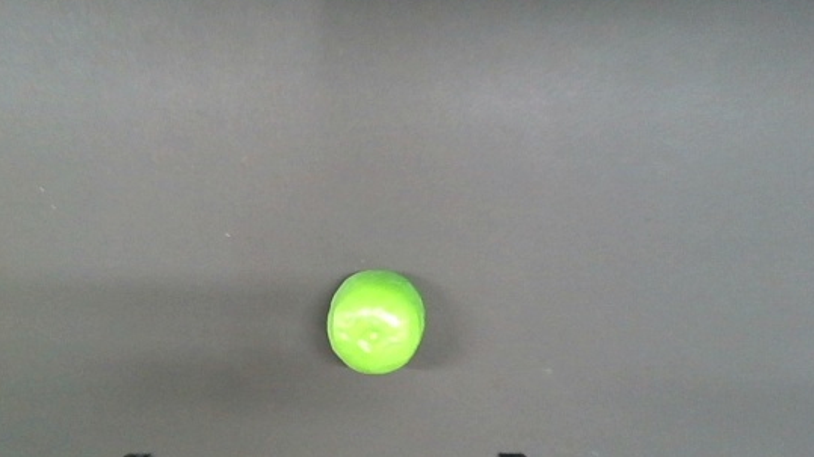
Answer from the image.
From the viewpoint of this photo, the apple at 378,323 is 42.6 cm away.
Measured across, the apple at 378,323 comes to 7.4 cm.
